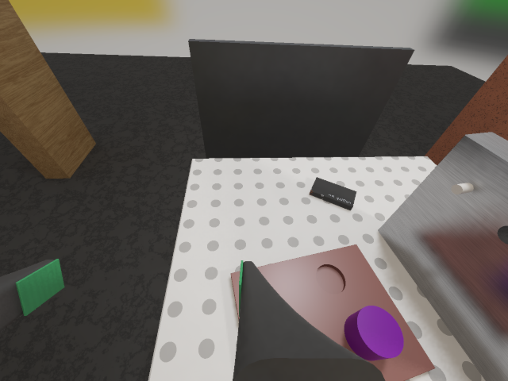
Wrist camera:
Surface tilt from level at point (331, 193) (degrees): 1°
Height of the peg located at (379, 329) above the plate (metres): 0.033 meters
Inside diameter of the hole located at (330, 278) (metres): 0.036 meters
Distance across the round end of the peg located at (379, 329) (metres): 0.041 meters
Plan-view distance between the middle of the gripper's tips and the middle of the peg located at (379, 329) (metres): 0.172 meters
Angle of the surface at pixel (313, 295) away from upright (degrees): 90°
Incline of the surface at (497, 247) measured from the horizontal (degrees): 90°
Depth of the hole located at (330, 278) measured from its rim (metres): 0.007 meters
